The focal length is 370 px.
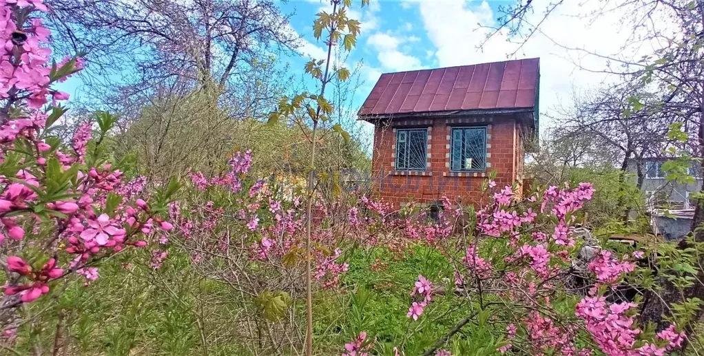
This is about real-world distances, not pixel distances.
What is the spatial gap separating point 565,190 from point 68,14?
30.3ft

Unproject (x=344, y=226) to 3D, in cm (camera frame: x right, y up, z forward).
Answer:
(-9, -58, 438)

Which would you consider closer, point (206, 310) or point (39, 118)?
point (39, 118)

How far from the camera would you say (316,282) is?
9.10 feet

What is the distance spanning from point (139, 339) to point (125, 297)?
0.45 metres

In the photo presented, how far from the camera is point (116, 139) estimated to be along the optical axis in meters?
4.93

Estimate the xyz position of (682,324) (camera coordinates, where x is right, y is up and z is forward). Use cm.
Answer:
(167, -74, 188)

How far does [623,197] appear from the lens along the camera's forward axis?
367 centimetres

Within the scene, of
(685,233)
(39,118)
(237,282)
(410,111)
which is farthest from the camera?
(410,111)

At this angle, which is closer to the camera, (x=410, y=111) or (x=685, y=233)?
(x=685, y=233)

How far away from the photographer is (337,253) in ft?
9.18

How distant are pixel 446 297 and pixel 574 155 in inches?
456

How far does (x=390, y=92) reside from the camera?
11.5 m

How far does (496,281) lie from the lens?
2.25m

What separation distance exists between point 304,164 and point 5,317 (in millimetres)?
4597

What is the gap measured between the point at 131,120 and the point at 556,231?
571 centimetres

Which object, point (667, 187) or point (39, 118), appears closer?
point (39, 118)

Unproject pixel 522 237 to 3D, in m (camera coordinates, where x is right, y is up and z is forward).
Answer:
(1.04, -0.36, 2.26)

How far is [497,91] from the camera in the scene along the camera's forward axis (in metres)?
10.1

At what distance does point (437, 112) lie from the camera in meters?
10.2

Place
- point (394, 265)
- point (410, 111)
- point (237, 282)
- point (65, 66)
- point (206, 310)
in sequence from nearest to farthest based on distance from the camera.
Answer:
point (65, 66), point (237, 282), point (206, 310), point (394, 265), point (410, 111)

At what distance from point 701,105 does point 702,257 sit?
1146mm

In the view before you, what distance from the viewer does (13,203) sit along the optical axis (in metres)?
0.75
